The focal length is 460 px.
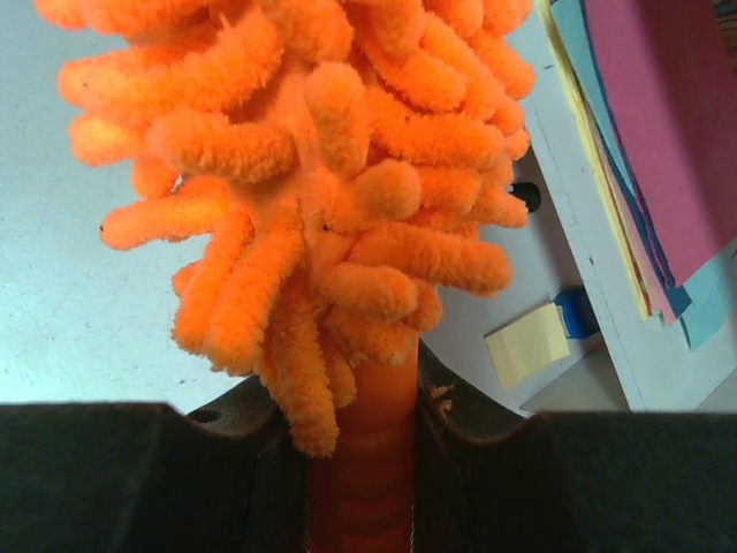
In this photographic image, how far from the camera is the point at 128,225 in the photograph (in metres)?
0.078

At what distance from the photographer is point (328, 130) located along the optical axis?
66 millimetres

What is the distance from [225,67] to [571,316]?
0.399 m

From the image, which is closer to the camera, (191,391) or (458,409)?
(458,409)

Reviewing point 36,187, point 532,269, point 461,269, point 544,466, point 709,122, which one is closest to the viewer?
point 544,466

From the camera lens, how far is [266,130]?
0.227ft

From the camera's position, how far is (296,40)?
0.209ft

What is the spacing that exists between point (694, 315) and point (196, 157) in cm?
33.0

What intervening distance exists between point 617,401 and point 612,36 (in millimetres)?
250

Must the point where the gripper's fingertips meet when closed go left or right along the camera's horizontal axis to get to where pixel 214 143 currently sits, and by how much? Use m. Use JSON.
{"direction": "left", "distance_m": 0.020}

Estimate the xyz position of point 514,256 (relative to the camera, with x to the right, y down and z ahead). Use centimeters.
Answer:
(12.9, -2.2, 39.9)

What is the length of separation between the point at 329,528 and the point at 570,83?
0.264 metres

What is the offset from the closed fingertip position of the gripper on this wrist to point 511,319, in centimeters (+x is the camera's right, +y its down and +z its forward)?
(12.7, 1.6, 24.4)

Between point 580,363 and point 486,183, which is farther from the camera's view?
point 580,363

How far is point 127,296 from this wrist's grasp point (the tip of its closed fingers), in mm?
188

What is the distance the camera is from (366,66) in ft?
0.238

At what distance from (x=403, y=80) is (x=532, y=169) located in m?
0.378

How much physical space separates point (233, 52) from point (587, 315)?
0.409m

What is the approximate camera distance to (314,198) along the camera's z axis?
7.4cm

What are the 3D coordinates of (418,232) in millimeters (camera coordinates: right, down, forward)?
(9, -8, 76)

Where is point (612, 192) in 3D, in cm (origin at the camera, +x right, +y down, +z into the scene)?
(14.5, -5.2, 26.8)

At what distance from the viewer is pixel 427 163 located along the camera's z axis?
0.249ft

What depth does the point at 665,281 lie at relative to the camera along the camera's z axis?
27.5cm

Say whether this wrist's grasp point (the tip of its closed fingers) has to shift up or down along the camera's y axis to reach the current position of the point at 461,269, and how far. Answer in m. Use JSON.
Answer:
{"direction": "up", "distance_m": 0.019}

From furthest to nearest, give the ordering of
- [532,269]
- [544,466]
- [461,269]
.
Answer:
[532,269] → [461,269] → [544,466]

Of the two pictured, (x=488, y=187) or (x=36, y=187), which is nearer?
(x=488, y=187)

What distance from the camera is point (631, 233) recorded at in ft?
0.888
